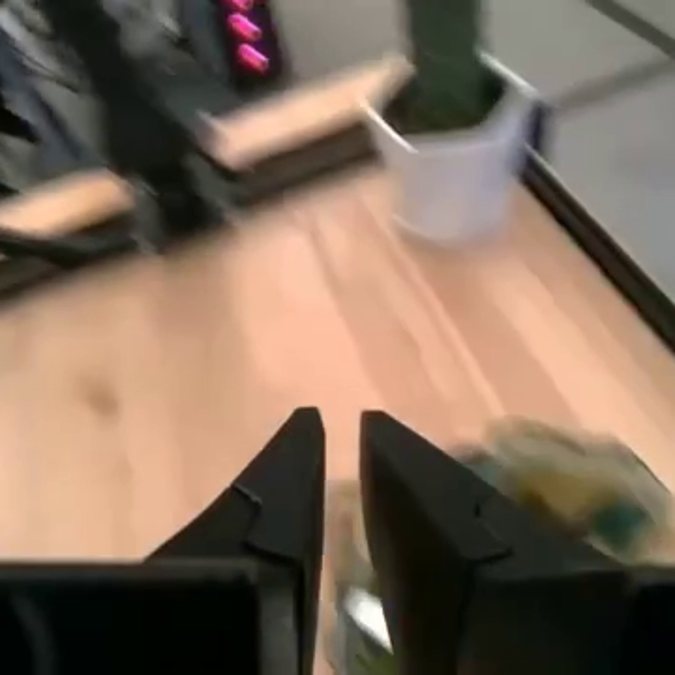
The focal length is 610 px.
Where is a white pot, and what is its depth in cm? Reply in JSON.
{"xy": [452, 167], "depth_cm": 53.0}
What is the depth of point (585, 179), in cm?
178.3
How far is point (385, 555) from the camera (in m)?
0.091
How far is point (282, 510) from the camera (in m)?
0.069
